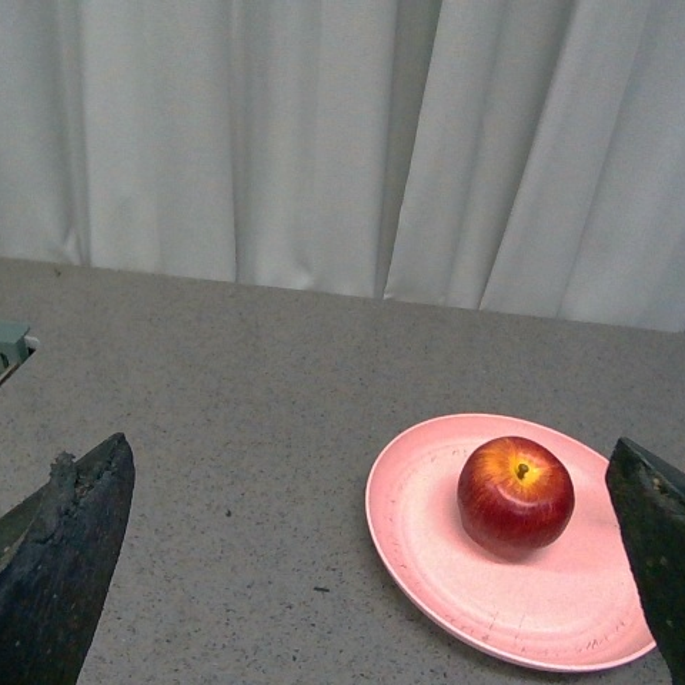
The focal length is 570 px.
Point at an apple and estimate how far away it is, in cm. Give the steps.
Location: (515, 488)
Opposite edges: (472, 538), (555, 455)
Apparent size = √((555 - 472)² + (538 - 455)²) = 117 px
Real size ≈ 8.4 cm
Depth = focal length · real size / apparent size = 570 · 8.4 / 117 = 40.9 cm
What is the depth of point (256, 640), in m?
0.363
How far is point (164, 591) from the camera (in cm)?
38.8
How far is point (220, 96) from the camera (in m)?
0.654
